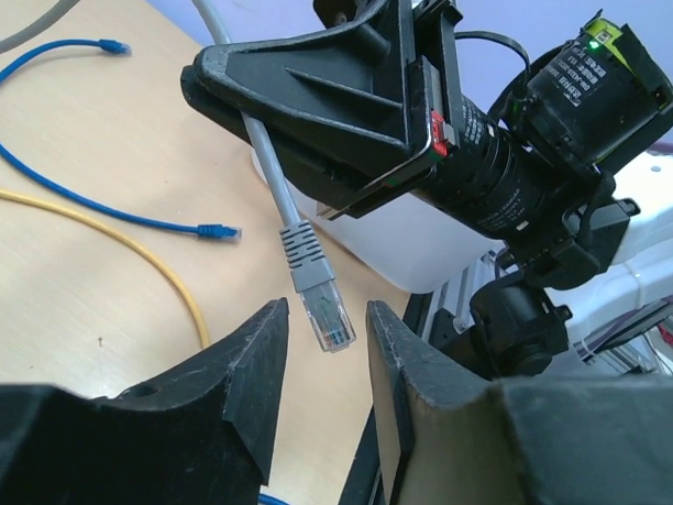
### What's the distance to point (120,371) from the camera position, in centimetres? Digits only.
29.1

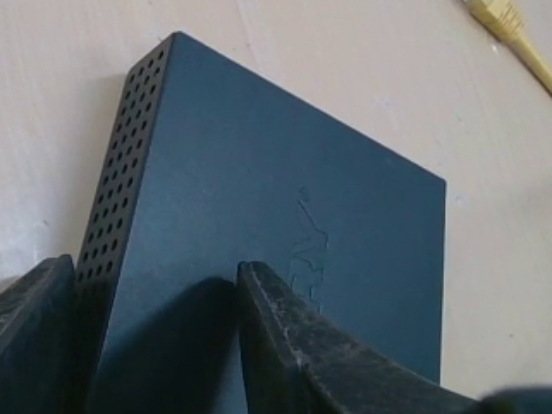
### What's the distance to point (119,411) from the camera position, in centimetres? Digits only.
12.9

